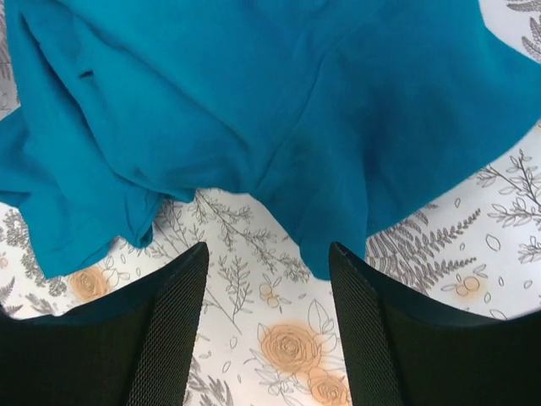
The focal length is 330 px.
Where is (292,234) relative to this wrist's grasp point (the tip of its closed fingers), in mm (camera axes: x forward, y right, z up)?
(9, 12, 6)

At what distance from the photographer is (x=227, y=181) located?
13.3 centimetres

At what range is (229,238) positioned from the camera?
0.224 meters

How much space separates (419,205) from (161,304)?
13.6 cm

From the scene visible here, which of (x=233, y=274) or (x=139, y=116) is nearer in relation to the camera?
(x=139, y=116)

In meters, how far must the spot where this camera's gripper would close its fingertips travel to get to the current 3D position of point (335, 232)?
0.033

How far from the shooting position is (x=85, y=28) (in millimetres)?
118

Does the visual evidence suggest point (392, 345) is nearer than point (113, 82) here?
Yes

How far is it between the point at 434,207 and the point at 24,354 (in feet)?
0.615

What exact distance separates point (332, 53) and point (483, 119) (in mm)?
68

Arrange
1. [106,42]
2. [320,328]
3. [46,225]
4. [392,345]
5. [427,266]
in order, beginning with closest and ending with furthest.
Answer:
1. [392,345]
2. [106,42]
3. [427,266]
4. [320,328]
5. [46,225]

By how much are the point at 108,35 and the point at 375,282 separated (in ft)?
0.395

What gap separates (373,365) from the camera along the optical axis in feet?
0.277

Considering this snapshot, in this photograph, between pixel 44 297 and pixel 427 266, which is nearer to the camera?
pixel 427 266

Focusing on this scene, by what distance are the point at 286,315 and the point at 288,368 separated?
0.044 metres

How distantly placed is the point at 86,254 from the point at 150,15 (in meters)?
0.187

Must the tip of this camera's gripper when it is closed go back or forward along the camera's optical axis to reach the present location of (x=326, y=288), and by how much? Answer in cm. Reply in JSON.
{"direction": "forward", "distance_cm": 6.5}

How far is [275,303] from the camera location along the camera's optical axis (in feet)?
0.747

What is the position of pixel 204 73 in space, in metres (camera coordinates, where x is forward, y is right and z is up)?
(0.117, -0.023, 0.047)

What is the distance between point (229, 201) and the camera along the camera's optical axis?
0.710ft

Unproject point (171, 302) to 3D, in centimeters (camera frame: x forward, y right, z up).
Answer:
(9.4, -2.8, -2.7)

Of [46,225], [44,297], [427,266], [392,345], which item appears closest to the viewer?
[392,345]

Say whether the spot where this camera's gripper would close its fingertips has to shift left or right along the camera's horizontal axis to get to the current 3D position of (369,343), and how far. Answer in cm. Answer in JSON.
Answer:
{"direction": "right", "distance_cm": 2.8}

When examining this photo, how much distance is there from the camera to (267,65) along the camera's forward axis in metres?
0.123

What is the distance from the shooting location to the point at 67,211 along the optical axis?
23.5 cm

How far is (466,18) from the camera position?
119 mm

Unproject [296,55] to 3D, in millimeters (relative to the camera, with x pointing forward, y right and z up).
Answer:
(127, 10, 58)
